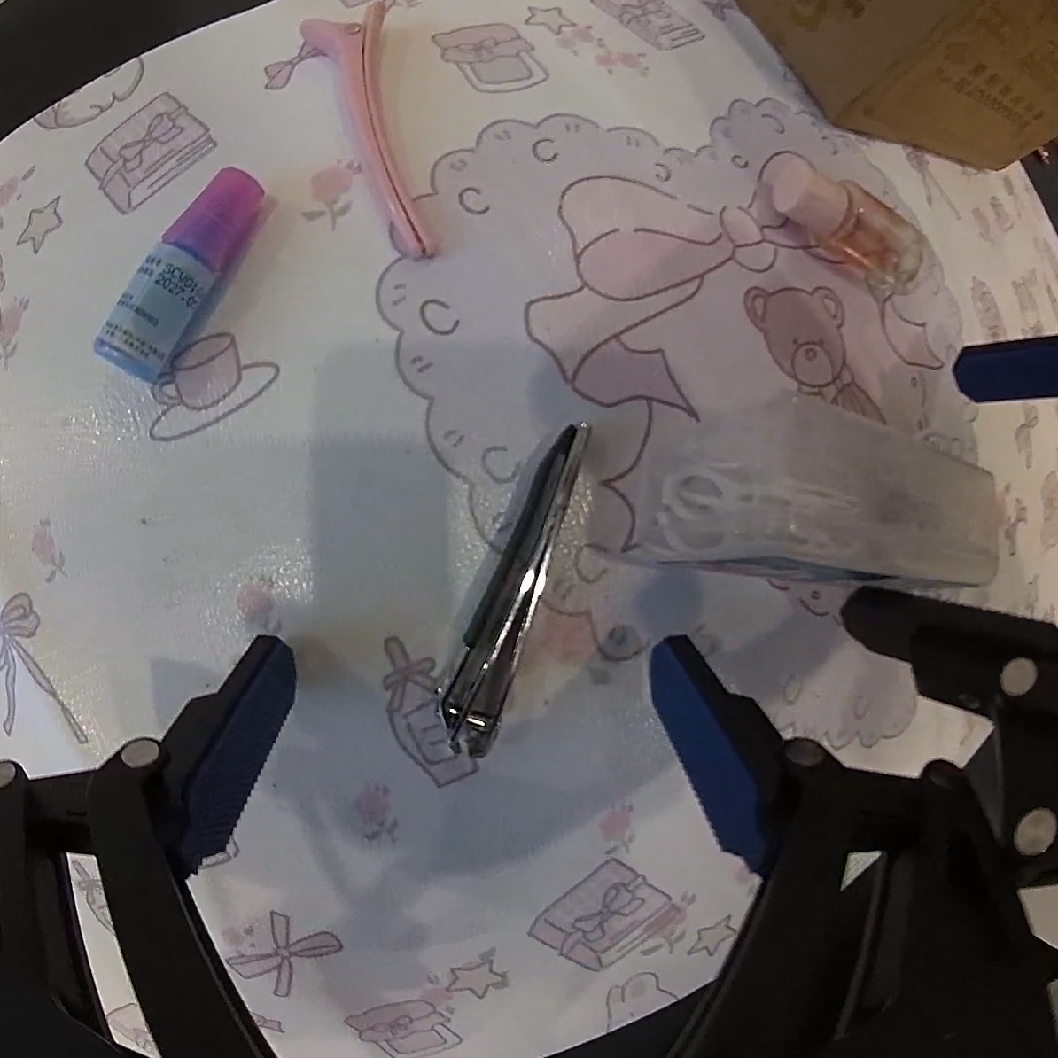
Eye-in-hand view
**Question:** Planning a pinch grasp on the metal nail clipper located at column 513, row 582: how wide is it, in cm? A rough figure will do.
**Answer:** 1 cm

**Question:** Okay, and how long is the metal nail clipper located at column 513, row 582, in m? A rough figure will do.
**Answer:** 0.08 m

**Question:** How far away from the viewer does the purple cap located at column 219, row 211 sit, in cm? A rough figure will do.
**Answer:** 10 cm

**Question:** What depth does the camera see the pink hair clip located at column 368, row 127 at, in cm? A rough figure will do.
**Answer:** 12 cm

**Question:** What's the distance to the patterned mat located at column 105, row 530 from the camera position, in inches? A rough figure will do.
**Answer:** 4 in

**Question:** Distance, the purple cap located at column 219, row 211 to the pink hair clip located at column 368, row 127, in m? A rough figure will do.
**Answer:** 0.05 m

